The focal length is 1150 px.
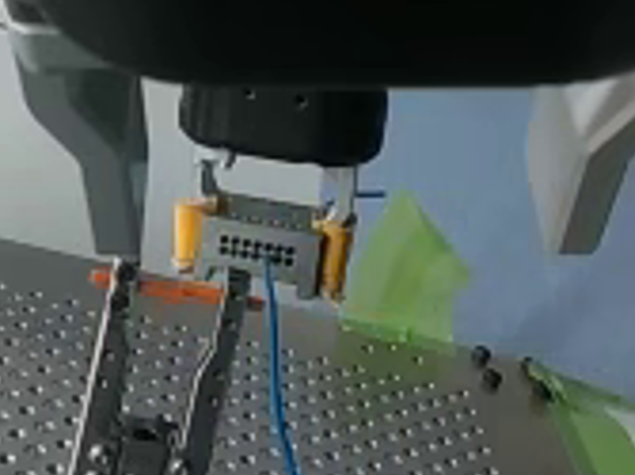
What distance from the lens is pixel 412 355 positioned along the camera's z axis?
674 millimetres

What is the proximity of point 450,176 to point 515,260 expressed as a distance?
0.11 metres

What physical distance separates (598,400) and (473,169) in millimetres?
357

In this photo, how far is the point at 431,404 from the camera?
2.039 feet

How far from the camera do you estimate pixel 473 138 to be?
1.04 m

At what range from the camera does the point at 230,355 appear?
0.27 m

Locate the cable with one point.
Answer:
[287,454]

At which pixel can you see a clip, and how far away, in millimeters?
[146, 454], 271 millimeters

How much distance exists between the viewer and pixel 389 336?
0.69 metres

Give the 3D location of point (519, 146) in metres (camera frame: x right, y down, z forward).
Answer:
(0.179, -0.082, 1.037)

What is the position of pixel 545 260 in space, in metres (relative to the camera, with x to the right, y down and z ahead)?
(0.183, 0.018, 0.944)

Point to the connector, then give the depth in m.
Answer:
(264, 248), 0.411 m

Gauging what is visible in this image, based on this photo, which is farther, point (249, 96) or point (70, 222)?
point (70, 222)

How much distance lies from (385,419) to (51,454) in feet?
0.60

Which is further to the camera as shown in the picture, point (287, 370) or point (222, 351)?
point (287, 370)

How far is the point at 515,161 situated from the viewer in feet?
3.36

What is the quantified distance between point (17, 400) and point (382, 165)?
56.1 cm

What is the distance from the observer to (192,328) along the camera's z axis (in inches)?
24.70

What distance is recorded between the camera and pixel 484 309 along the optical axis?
906mm

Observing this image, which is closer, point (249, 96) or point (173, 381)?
point (249, 96)
